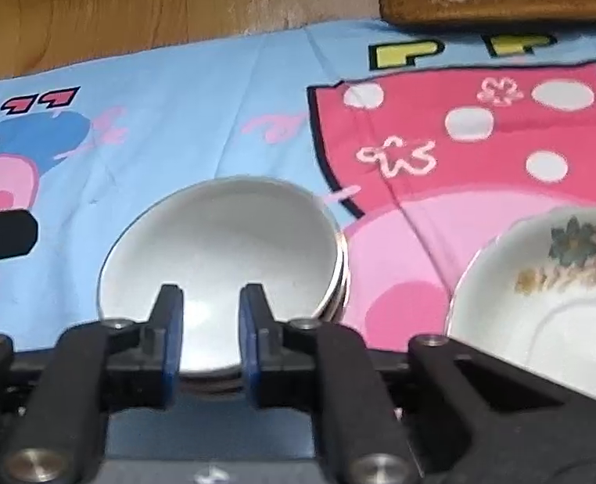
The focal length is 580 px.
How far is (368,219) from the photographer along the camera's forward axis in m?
0.290

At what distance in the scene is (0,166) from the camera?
1.267 ft

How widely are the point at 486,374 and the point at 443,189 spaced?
0.717 ft

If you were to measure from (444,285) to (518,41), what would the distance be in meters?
0.233

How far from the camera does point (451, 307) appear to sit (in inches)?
8.02

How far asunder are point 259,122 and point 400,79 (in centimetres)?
9.8

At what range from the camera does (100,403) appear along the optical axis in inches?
2.97

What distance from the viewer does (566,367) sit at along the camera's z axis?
0.200 m

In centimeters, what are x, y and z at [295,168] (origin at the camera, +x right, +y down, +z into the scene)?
(-0.1, -4.2, 32.9)

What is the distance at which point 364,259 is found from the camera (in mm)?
273

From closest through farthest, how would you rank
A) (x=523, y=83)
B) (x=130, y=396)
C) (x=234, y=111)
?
1. (x=130, y=396)
2. (x=523, y=83)
3. (x=234, y=111)

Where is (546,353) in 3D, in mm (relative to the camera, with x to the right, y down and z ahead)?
(95, 44, 205)

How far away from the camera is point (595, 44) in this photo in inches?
14.35

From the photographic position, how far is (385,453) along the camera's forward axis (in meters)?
0.062

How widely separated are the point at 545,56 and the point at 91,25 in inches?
15.99

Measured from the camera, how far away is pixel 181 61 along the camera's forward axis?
45.5 centimetres

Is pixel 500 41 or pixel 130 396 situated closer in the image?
pixel 130 396

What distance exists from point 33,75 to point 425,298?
16.86 inches

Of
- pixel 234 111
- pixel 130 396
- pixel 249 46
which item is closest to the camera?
pixel 130 396

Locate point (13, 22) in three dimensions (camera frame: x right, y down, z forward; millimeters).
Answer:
(-288, -221, 512)

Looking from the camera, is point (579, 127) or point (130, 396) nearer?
point (130, 396)

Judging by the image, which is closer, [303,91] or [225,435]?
[225,435]

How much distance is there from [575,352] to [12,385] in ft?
0.636
